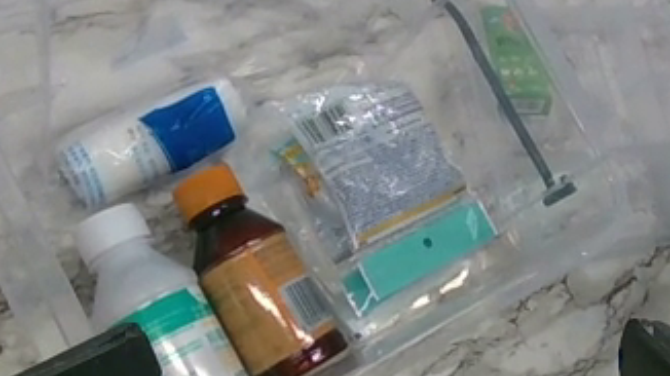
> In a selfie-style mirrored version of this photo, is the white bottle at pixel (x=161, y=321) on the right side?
yes
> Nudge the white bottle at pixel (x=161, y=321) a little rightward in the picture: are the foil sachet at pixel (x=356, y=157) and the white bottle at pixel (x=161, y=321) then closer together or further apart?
closer together
